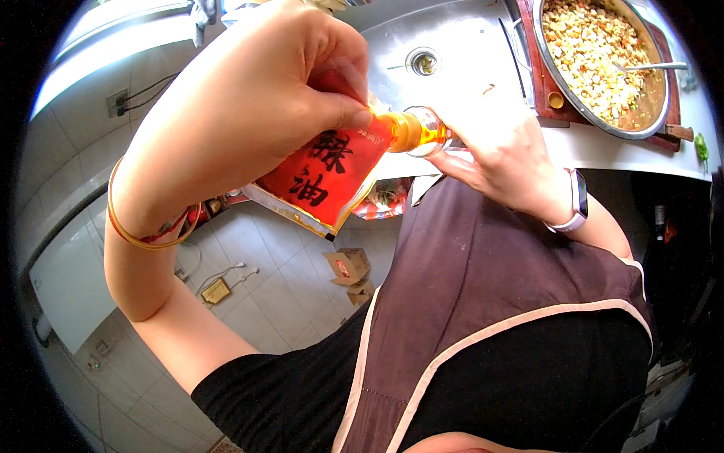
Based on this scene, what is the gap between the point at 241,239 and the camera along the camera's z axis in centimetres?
131.1

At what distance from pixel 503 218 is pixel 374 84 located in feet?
1.999

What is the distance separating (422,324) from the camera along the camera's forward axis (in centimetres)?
19.1

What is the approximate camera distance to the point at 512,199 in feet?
0.525

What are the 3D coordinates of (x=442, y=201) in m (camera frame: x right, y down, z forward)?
(0.105, -0.033, 0.323)

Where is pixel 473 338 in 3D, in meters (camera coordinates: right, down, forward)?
(0.081, 0.090, 0.154)

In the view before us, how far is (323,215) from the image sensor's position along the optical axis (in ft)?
0.468

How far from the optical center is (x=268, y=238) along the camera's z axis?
1.504 m

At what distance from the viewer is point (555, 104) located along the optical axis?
0.256 meters

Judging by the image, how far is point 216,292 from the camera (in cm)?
110.3

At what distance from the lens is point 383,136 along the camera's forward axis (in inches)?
5.69

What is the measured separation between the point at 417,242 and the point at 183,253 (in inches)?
49.41

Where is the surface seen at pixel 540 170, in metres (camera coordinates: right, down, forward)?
(0.131, -0.041, 0.139)

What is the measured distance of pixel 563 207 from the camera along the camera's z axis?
146mm

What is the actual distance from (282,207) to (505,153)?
14.4cm

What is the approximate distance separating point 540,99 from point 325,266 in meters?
1.847

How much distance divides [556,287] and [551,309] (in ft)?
0.066

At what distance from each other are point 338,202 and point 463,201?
0.213 meters
